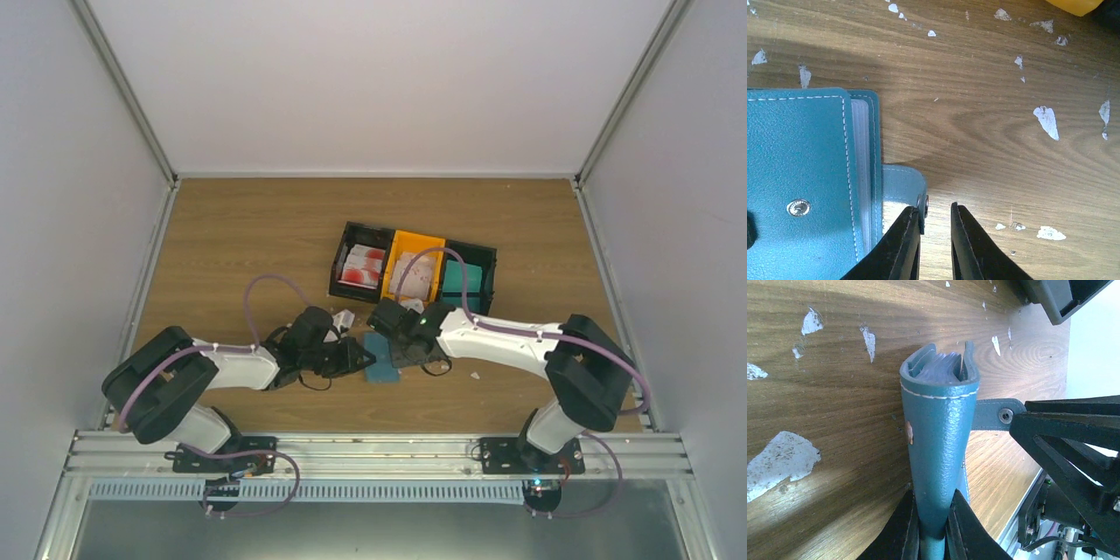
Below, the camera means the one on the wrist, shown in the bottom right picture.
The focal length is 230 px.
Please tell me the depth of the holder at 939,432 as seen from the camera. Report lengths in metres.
around 0.056 m
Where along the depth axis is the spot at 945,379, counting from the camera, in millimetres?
around 76 mm
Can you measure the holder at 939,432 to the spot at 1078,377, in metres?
around 0.617 m
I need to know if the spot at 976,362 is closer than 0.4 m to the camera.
yes
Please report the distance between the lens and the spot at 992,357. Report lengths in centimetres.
around 19.7 cm
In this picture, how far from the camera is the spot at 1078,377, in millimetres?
around 550 mm
